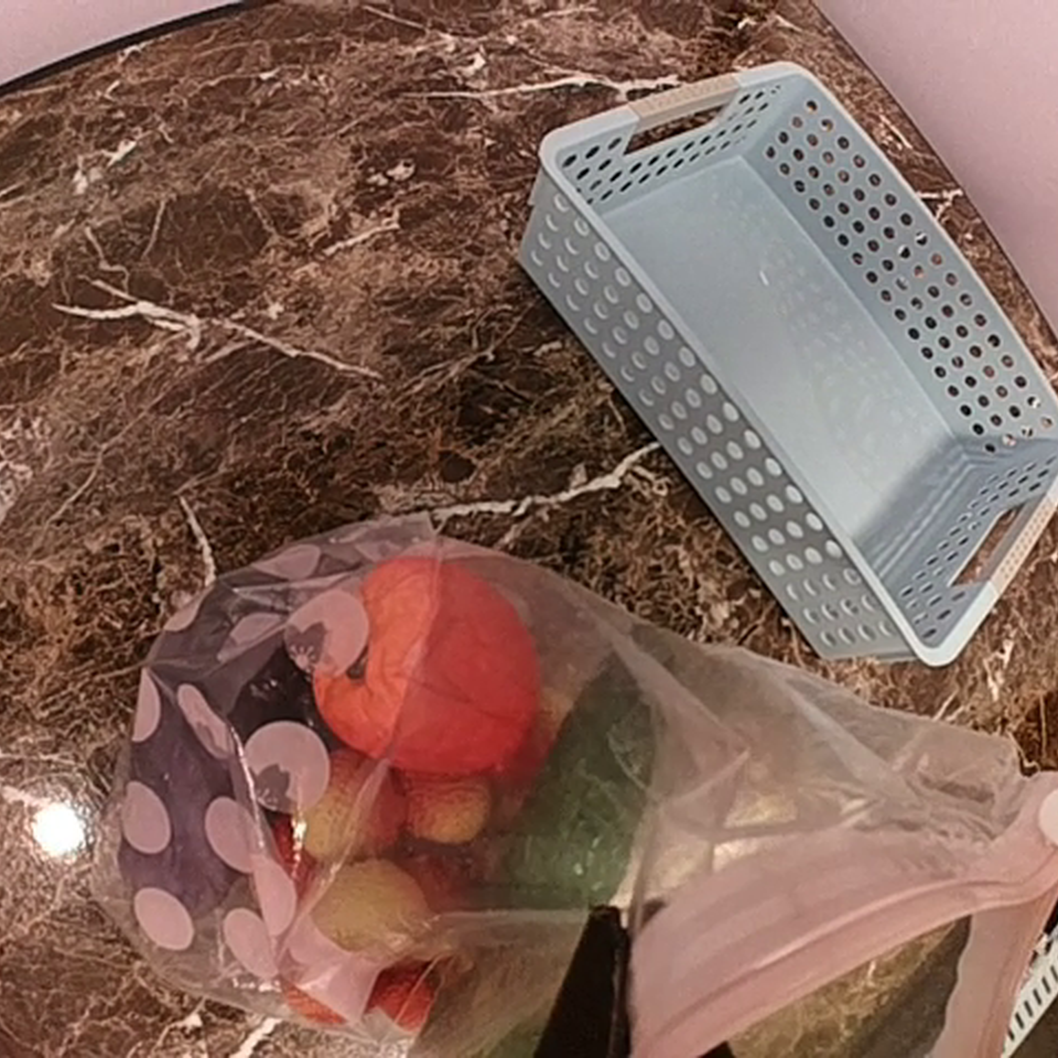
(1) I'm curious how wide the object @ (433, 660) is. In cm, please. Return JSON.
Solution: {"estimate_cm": 5.5}
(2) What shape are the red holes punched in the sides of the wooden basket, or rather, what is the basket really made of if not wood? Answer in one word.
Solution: Plastic
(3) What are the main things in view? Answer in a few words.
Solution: A basket and a bag of produce
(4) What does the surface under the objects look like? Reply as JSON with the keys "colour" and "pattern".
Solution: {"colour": "brown", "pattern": "marbled with white veins"}
